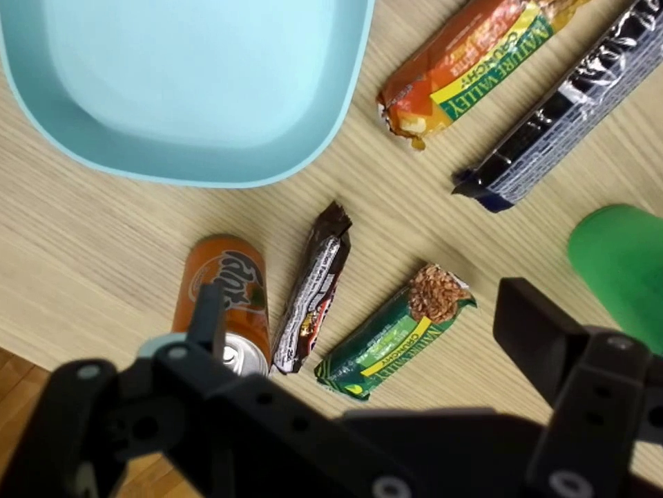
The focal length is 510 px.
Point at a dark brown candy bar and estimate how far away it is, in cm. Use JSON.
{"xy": [311, 297], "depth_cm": 34.2}
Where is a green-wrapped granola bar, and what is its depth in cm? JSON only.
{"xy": [396, 343], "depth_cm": 36.2}
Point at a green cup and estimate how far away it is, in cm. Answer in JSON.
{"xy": [638, 270], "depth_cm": 30.3}
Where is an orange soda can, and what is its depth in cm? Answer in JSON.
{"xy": [215, 274], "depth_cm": 30.7}
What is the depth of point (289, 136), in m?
0.308
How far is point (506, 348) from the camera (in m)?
0.156
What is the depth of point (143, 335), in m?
0.385
